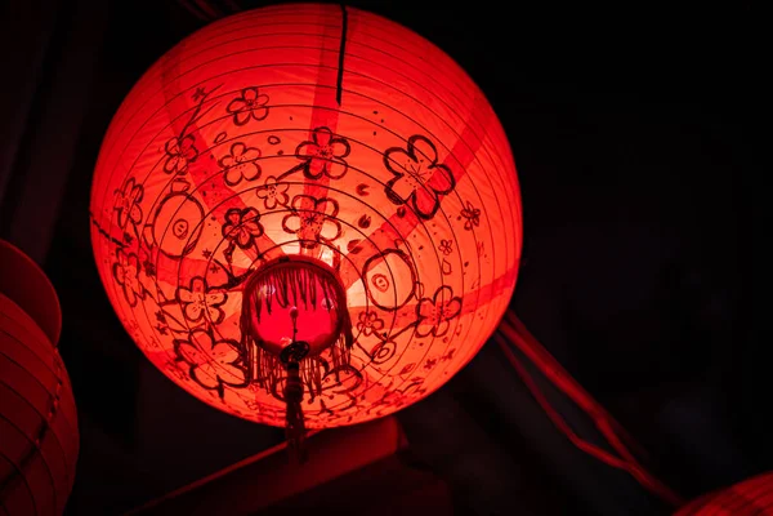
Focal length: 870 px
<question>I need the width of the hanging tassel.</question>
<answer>approx. 0.5 inches</answer>
